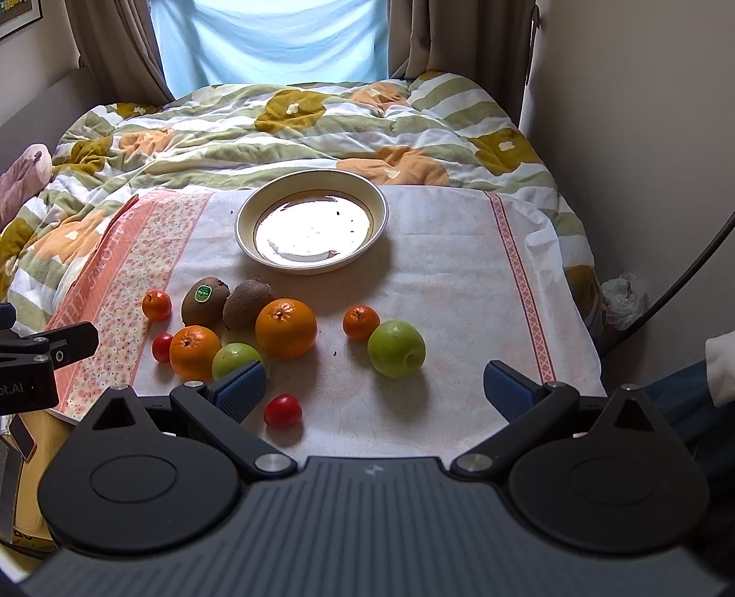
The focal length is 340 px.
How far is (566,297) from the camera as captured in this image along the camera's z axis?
33.4cm

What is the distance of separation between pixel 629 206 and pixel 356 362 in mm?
865

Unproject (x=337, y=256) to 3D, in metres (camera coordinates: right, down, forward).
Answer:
(-0.042, -0.034, 0.420)

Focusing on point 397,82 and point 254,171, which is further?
point 397,82

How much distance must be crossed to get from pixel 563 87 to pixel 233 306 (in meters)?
1.27

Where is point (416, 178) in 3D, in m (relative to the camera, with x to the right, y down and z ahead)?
(0.110, -0.260, 0.817)

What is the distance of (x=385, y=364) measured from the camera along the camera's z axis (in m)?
0.30

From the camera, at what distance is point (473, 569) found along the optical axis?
3.2 centimetres

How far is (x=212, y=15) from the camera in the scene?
1127 millimetres

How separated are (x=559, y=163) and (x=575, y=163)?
110mm

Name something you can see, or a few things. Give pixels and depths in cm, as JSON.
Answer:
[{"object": "plate", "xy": [312, 183], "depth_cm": 49.8}, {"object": "apple", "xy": [396, 349], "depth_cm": 30.0}]

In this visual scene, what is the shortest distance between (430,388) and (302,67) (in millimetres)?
1609

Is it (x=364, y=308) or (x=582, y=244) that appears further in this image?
(x=582, y=244)

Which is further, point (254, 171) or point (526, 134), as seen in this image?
point (526, 134)

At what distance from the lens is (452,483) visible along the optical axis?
0.05m

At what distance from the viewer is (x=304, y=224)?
458 mm

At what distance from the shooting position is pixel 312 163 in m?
0.85

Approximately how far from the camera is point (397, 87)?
1.20 metres
